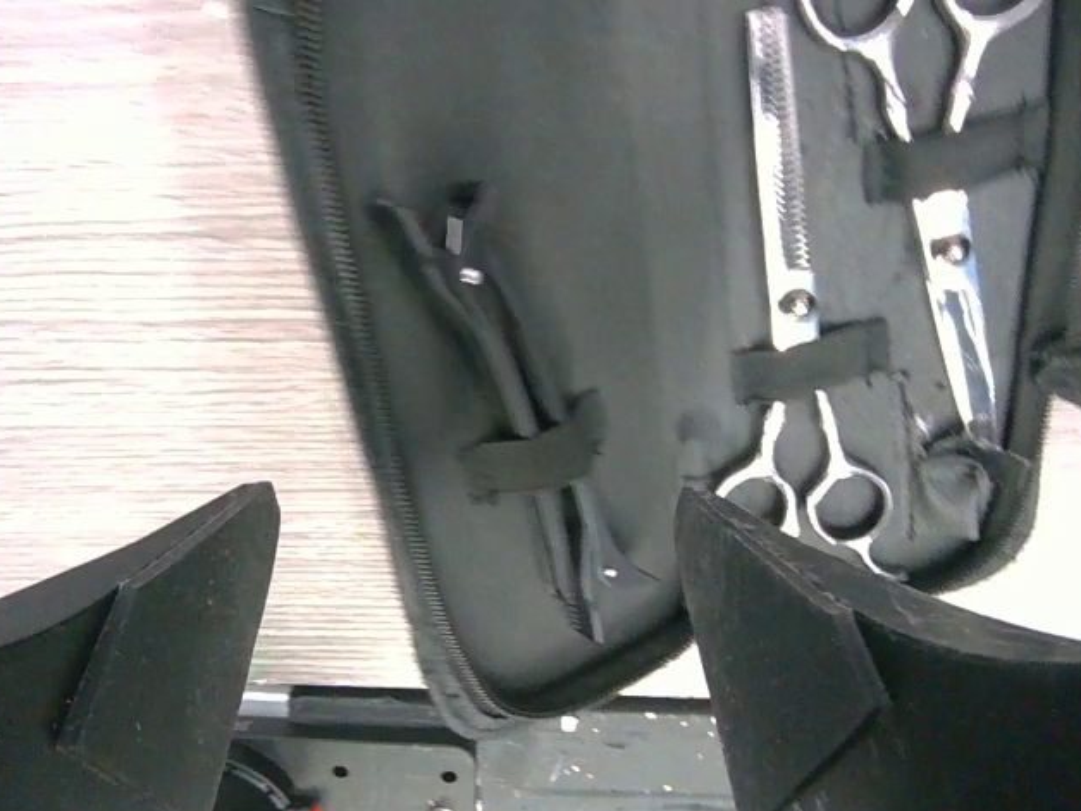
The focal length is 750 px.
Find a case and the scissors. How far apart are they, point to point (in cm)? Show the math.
Case: pixel (515, 133), depth ~ 19.3 cm
Scissors: pixel (940, 210), depth ~ 19.6 cm
Difference in the image plane ~ 11.5 cm
Depth difference = 19.6 - 19.3 = 0.3 cm
Straight-line distance = sqrt(difference in the image plane**2 + depth difference**2) = sqrt(11.5**2 + 0.3**2) = 11.5 cm
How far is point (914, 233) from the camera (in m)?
0.198
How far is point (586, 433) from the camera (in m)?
0.219
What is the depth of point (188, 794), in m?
0.106
